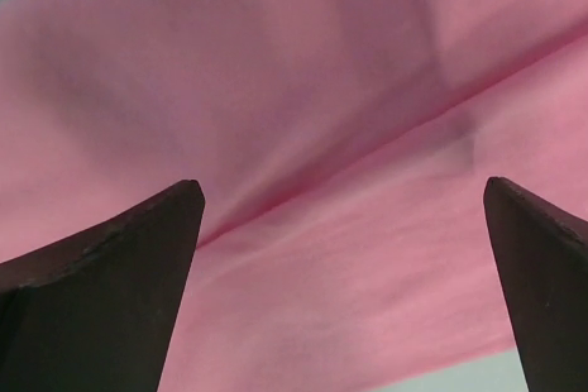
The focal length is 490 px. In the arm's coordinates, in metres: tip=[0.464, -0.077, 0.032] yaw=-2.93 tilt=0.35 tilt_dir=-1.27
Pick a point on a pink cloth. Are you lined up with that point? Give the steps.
Pink cloth: pixel (338, 25)
Spot straight below the gripper: (340, 164)
Gap right in the picture ≈ 0.000 m
Gap up in the picture ≈ 0.047 m
Picture right, in the arm's axes = (cos(yaw), sin(yaw)) = (cos(-2.93), sin(-2.93)) = (-0.978, -0.210)
Picture up, in the arm's axes = (-sin(yaw), cos(yaw)) = (0.210, -0.978)
Move = gap right × picture right + gap up × picture up = 0.000 × (-0.978, -0.210) + 0.047 × (0.210, -0.978) = (0.010, -0.046) m
Target = tip + move = (0.464, -0.077) + (0.010, -0.046) = (0.474, -0.123) m
Distance to move = √(0.010² + (-0.046)²) = 0.047 m
Lined up (within 0.02 m)? 0.047 ≥ 0.02, so no
